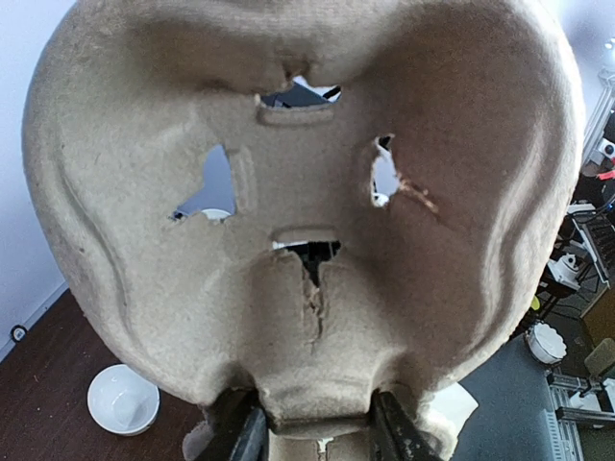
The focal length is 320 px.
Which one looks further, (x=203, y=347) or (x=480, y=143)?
(x=203, y=347)

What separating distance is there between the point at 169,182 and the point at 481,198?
0.209ft

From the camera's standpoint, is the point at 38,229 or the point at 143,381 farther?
the point at 38,229

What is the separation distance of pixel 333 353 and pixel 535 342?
3.061ft

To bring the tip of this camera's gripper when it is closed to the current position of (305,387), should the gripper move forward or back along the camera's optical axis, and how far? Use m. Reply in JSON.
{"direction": "back", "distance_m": 0.020}

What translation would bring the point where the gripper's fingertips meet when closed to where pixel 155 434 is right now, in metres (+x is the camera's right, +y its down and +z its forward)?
(-0.257, 0.257, 0.315)

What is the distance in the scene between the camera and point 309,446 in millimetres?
84

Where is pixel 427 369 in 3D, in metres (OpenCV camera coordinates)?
(0.029, 0.033, 0.076)

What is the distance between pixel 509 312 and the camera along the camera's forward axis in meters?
0.06

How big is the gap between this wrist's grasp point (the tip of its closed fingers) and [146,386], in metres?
0.47

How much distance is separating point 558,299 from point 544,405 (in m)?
0.89

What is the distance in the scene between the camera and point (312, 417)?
0.246 feet

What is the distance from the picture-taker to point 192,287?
0.240 feet

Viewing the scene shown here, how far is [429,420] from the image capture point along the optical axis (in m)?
0.08

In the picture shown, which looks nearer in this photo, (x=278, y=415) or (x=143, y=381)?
(x=278, y=415)

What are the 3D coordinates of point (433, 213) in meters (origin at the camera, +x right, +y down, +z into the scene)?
(0.026, -0.006, 0.068)

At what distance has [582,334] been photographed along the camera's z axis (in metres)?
2.04

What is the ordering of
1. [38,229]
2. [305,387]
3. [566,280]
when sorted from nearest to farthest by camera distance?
[305,387], [38,229], [566,280]

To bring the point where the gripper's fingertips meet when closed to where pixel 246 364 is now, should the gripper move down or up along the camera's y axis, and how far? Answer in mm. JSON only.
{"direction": "up", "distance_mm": 22}

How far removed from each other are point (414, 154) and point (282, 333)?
0.169ft

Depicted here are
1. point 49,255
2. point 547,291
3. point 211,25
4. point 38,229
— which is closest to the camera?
point 211,25

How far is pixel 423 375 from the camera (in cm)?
7.6

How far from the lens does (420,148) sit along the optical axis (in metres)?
0.07

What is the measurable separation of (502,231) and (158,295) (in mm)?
73

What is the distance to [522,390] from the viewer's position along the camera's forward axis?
640 mm

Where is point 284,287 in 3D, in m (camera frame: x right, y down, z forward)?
(-0.008, 0.012, 0.082)

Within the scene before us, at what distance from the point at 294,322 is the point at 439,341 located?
0.04 metres
